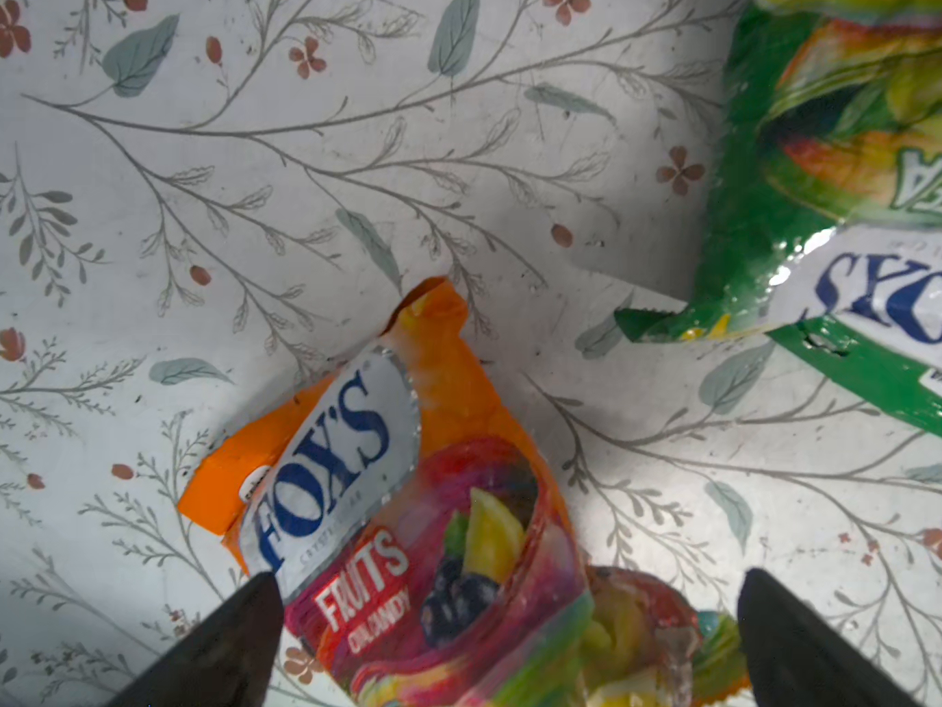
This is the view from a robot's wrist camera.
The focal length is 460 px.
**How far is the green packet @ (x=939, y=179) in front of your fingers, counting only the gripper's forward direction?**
The green packet @ (x=939, y=179) is 1.4 in ahead.

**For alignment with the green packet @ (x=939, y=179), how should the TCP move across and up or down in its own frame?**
Go 3.5 in to the right and 2.8 in up.

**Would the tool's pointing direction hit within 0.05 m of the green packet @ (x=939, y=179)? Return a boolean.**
False

